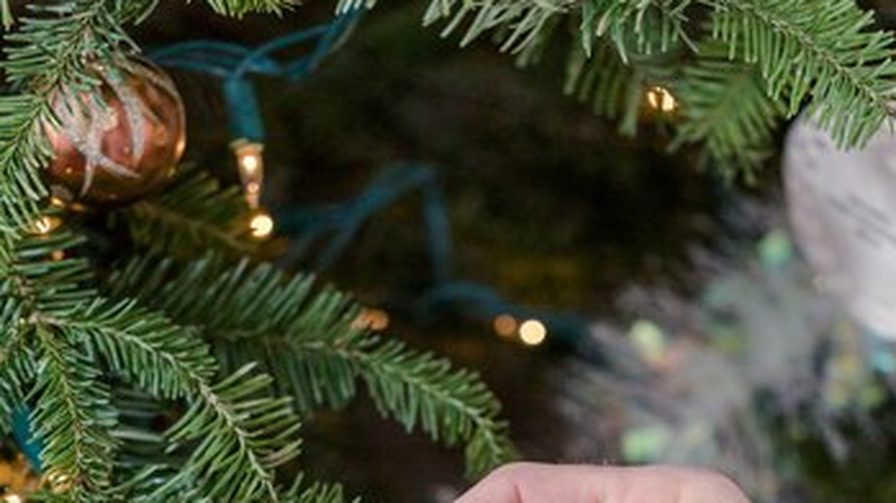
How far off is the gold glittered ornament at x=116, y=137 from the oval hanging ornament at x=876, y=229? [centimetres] Somewhere around 29.2 centimetres.
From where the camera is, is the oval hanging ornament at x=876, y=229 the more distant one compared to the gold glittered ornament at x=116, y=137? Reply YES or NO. YES
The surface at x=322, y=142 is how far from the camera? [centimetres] About 92.1 centimetres.
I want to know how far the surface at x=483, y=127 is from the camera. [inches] 37.6 inches from the camera.
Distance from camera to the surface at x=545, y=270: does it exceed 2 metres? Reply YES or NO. NO
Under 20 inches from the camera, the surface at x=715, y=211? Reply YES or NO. NO
